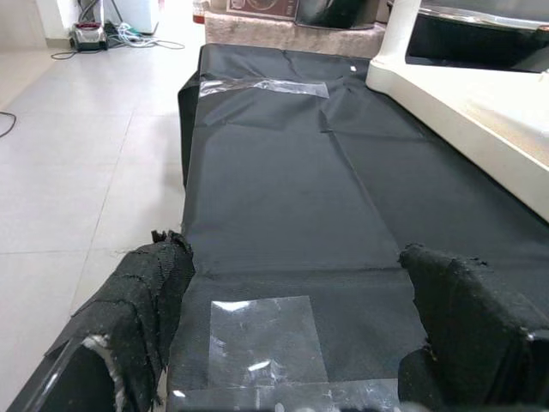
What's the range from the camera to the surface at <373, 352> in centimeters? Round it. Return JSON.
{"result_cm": 18}
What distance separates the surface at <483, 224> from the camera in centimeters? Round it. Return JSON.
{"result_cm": 29}
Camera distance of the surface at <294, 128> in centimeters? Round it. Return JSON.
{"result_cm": 39}
